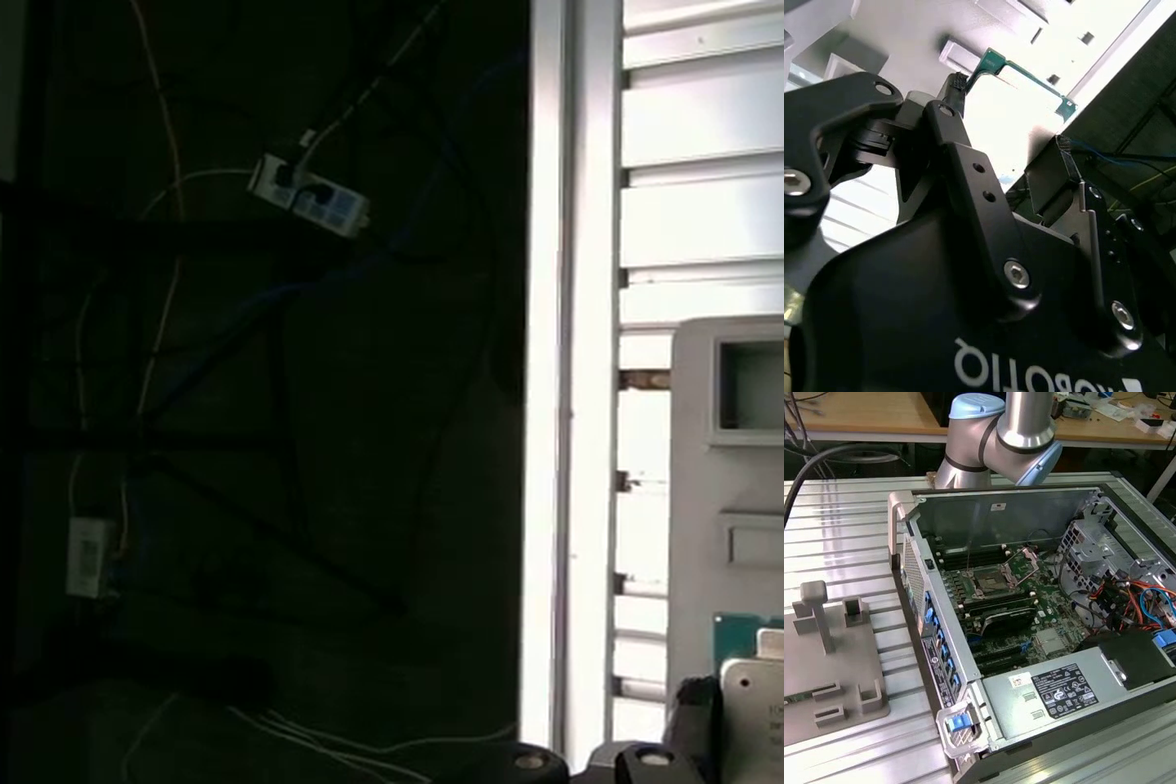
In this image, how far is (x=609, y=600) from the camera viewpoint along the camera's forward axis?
253 mm

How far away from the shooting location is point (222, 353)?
4.243 feet

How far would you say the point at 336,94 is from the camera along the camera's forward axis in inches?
48.56

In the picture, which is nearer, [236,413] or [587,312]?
[587,312]

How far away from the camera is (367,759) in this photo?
1.13 metres

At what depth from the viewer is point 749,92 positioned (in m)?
0.25

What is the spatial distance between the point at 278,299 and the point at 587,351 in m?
1.03

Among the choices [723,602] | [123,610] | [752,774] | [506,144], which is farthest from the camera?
[123,610]

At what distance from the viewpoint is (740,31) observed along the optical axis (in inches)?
9.94

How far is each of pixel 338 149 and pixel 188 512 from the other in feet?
2.08

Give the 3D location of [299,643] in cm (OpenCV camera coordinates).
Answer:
(-14.3, 39.0, 119.6)

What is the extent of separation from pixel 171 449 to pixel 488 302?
0.60m

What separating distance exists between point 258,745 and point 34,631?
50.7 centimetres

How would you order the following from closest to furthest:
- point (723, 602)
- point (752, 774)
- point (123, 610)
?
point (752, 774)
point (723, 602)
point (123, 610)

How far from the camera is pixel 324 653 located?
1.18 metres

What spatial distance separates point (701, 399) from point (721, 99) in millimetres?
100

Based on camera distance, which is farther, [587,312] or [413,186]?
[413,186]

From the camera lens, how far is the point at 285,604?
3.977 ft

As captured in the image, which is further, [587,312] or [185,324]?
[185,324]

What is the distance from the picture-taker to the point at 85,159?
1.47m

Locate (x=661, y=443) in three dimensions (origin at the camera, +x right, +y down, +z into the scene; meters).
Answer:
(0.090, 0.017, 0.254)

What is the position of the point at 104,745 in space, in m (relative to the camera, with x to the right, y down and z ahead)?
(-0.503, 0.620, 1.359)

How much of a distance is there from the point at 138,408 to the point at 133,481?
12.6 centimetres
